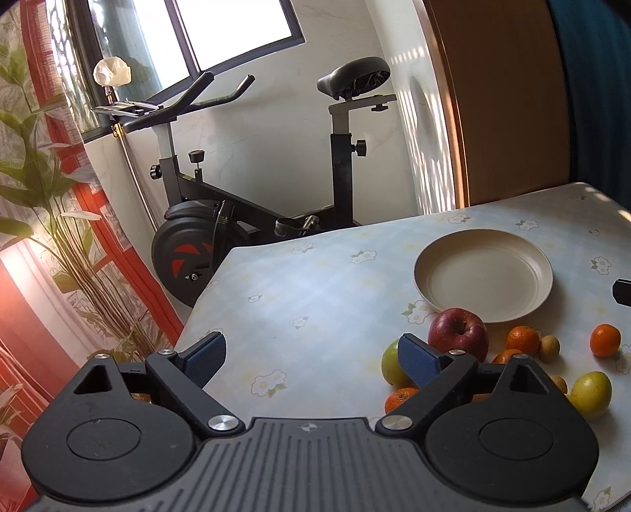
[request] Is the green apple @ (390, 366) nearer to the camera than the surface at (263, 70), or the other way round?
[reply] green apple @ (390, 366)
